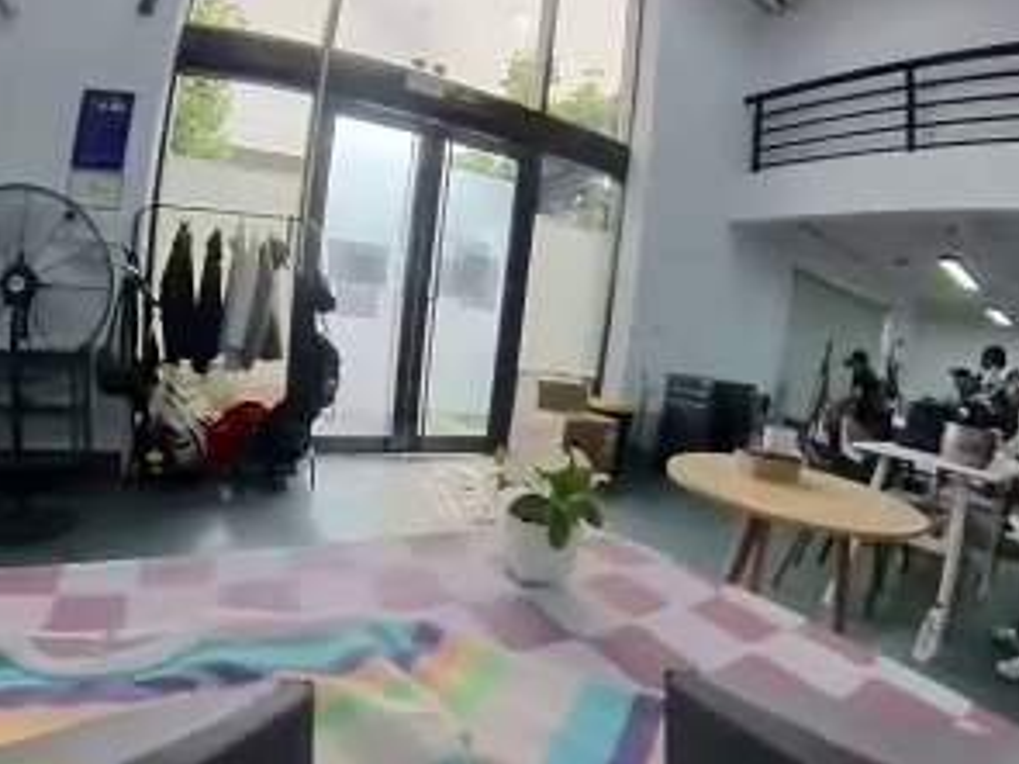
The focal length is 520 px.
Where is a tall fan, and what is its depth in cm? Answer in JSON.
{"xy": [29, 299], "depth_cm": 165.2}
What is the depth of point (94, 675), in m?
0.274
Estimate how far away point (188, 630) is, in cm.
34.4
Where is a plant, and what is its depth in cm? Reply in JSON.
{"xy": [557, 492], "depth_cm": 48.7}
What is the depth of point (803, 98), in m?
3.947
